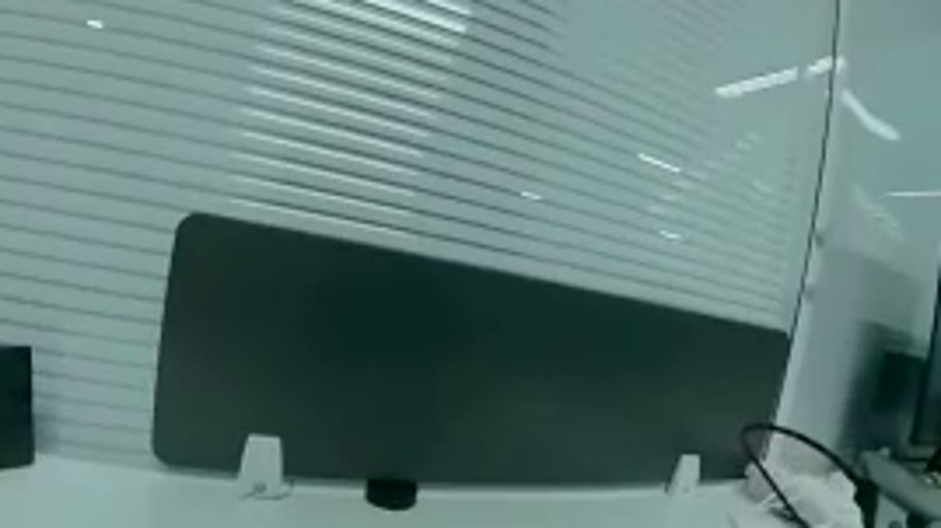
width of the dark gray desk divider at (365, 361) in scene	22.8 cm
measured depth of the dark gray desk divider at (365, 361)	49.4 cm
